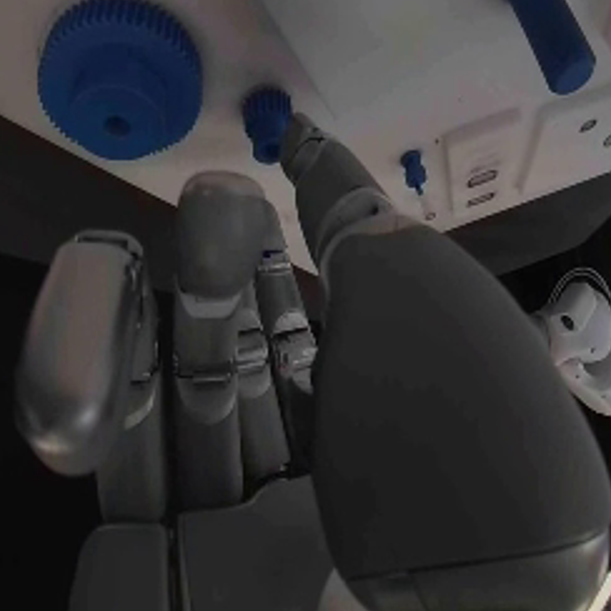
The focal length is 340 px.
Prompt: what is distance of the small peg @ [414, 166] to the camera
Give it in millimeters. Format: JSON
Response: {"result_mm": 188}

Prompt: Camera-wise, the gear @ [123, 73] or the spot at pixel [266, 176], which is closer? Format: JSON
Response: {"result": "gear @ [123, 73]"}

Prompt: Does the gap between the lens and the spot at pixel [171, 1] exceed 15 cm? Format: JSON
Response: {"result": false}

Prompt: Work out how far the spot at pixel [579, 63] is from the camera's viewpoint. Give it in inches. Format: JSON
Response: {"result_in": 2.5}

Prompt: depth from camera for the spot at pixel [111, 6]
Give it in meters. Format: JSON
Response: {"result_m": 0.079}

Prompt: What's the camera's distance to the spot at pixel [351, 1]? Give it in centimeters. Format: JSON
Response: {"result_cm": 8.5}

